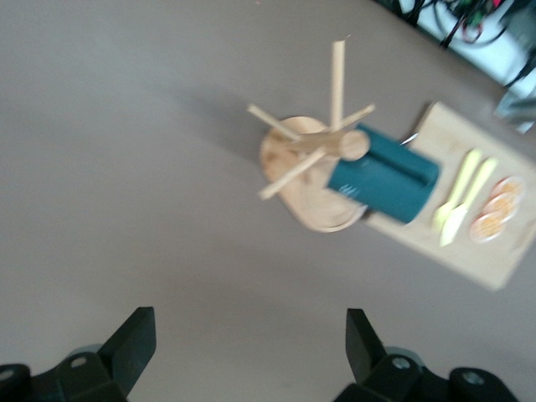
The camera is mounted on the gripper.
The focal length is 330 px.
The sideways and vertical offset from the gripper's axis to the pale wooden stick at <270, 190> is 10mm to the right and 63mm up.
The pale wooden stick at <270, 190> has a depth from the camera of 295mm.
